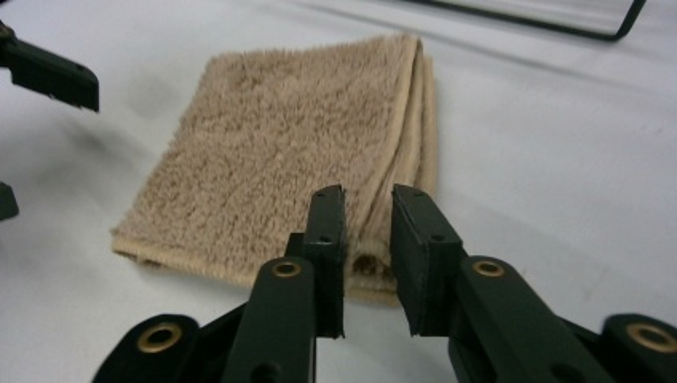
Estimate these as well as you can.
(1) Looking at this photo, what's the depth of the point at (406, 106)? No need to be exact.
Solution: 15 centimeters
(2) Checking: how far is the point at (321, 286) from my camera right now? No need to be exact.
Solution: 7 centimeters
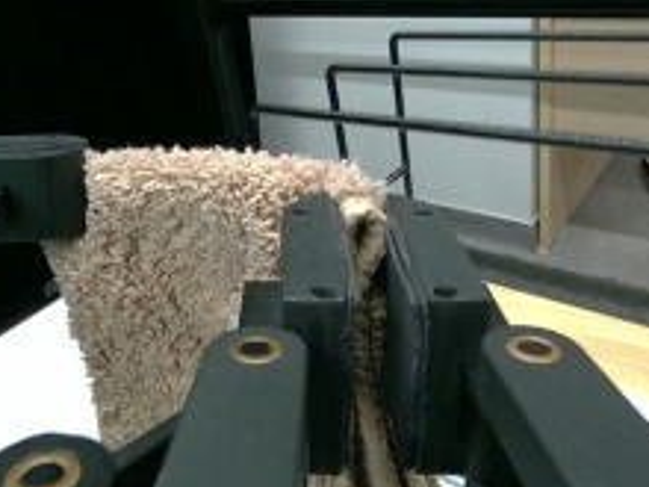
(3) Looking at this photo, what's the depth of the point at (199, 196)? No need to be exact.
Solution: 15 centimeters
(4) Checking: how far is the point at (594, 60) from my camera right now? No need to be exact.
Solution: 138 centimeters
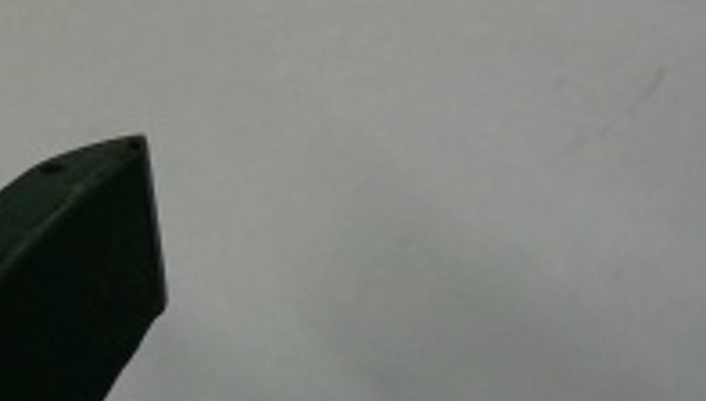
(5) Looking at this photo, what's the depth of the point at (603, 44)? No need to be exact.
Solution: 14 centimeters
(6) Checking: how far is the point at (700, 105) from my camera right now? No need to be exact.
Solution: 13 centimeters
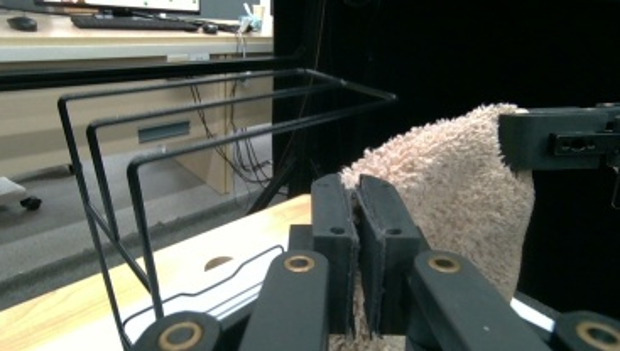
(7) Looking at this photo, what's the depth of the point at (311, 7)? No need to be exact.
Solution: 133 centimeters
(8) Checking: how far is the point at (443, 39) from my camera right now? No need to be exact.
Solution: 122 centimeters
